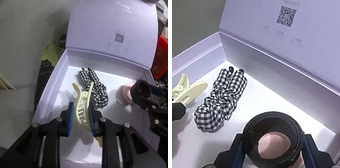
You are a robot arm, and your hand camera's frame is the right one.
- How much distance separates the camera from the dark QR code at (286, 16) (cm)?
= 15.0
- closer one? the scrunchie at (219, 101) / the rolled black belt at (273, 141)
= rolled black belt
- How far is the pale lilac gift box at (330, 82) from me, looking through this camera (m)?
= 0.131
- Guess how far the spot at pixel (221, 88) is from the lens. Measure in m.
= 0.198
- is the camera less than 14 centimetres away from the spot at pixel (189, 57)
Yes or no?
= No.
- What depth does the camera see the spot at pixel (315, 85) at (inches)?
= 5.6
